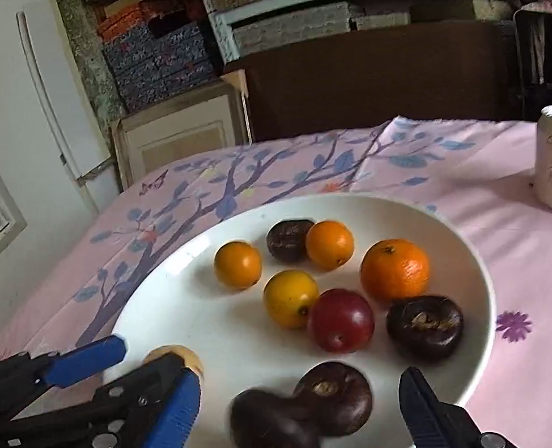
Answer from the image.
(1) The point at column 47, row 41 is how far from the camera? Measure in inches.
Solution: Approximately 41.7 inches.
(2) How far is the point at column 551, row 321 away from the point at column 174, row 197? Measure in inches.
Solution: Approximately 19.0 inches.
(3) Estimate the real-world distance between the point at column 291, row 157 and the point at column 540, row 250. Measure in inches.
Solution: Approximately 13.5 inches.
(4) How far back from the lens is the point at column 291, row 157? Measure in inches.
Solution: Approximately 19.0 inches.
